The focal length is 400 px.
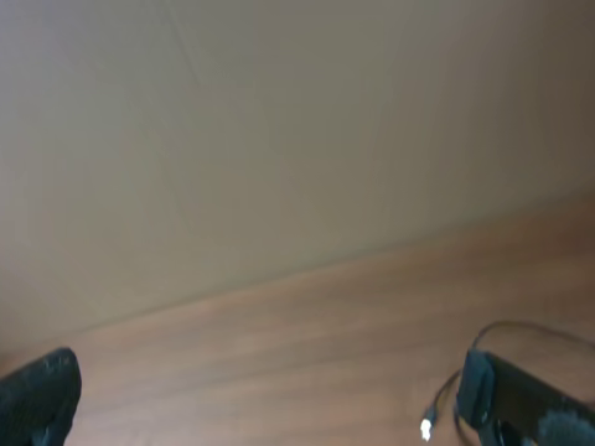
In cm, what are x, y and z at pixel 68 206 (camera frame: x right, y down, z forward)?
(-43.3, -3.2, 73.5)

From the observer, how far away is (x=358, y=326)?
22.62 inches

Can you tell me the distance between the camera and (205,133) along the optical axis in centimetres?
65.6

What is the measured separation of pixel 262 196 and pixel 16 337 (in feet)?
2.316

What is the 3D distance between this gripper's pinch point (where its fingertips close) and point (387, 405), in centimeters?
40.7

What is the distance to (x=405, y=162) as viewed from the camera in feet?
2.147

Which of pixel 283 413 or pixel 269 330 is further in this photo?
pixel 269 330

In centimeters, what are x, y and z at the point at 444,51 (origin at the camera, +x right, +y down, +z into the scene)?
(20.7, -24.2, 57.5)

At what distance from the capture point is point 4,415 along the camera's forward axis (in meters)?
0.066

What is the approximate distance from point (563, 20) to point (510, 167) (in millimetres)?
209

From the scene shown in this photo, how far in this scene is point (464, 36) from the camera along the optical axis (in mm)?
565

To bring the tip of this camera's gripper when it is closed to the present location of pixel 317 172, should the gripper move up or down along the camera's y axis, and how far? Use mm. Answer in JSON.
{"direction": "up", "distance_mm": 118}

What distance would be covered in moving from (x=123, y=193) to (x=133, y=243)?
0.104 m

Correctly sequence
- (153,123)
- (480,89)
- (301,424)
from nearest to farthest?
(301,424)
(480,89)
(153,123)

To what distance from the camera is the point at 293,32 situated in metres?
0.576

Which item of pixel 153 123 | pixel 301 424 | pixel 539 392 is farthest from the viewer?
pixel 153 123

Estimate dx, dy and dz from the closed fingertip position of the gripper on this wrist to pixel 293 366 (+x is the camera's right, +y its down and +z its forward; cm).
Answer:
(-0.1, 16.3, 45.9)

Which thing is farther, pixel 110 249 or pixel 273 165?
pixel 110 249

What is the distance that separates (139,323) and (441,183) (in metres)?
0.640

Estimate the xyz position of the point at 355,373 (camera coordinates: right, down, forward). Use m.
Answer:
(0.071, 0.188, 0.504)

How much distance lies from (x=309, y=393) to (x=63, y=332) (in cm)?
67.0

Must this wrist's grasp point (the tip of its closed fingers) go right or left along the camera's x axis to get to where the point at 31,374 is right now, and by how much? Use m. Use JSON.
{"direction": "left", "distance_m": 0.046}

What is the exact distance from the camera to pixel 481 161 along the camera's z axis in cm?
64.5

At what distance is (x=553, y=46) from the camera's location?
1.848ft

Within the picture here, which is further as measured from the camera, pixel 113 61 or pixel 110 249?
pixel 110 249

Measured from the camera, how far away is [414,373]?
1.555 ft

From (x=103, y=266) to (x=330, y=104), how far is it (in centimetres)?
55.0
